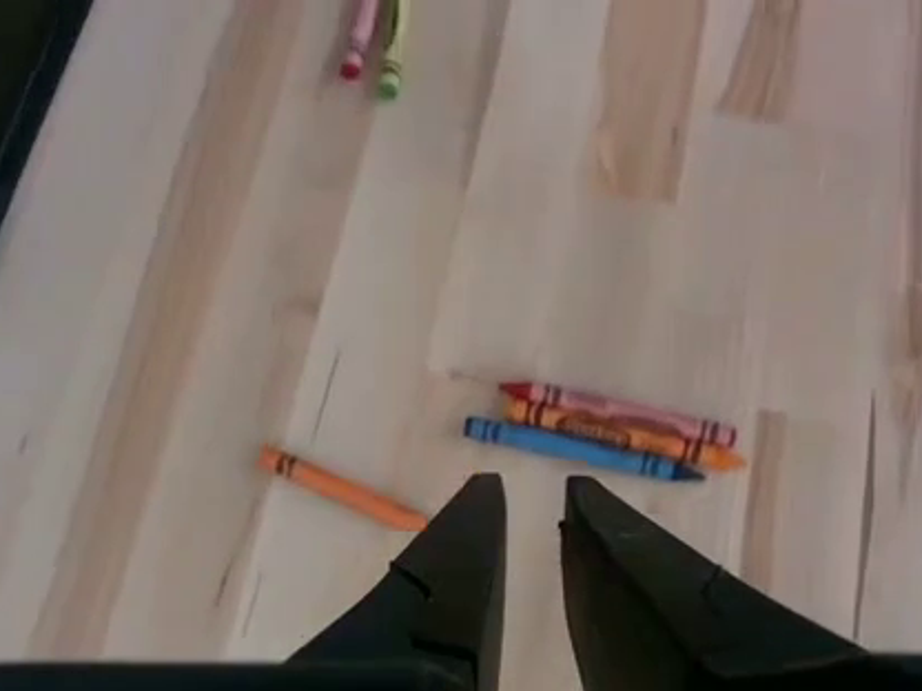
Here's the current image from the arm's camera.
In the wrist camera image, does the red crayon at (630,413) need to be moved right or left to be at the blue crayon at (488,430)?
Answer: Left
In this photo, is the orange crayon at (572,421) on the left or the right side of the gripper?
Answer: Right
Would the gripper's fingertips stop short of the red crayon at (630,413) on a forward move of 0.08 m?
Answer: Yes
